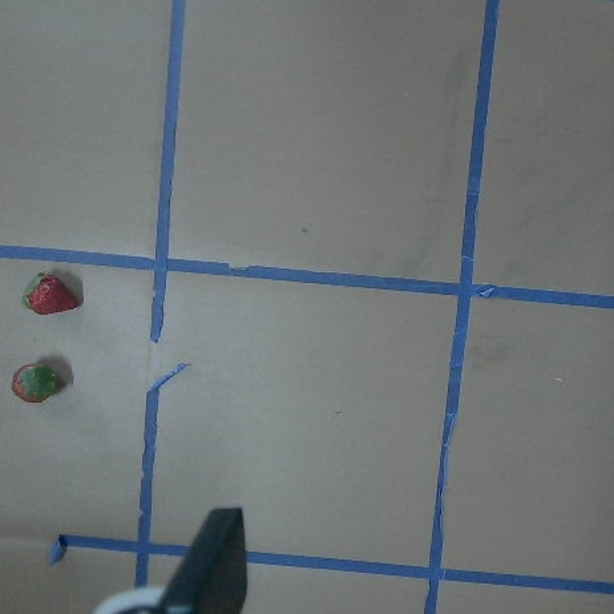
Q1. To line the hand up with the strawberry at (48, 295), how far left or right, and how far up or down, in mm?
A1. Shift it 268 mm to the left and 27 mm up.

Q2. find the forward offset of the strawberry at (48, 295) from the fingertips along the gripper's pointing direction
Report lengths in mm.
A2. It's 308 mm.

